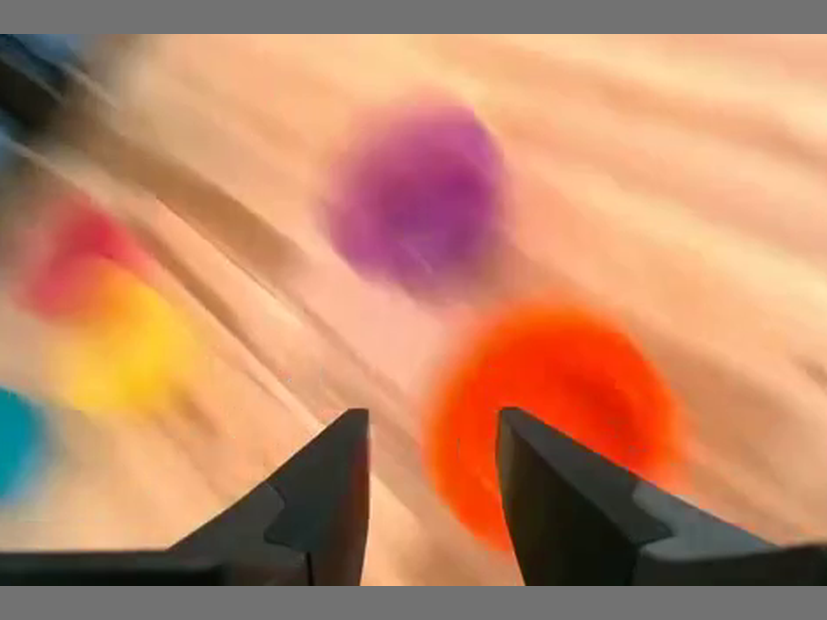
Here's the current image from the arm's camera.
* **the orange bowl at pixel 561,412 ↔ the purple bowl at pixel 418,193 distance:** 184 mm.
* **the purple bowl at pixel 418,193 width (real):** 125 mm.
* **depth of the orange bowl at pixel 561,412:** 312 mm.
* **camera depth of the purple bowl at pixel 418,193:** 403 mm.
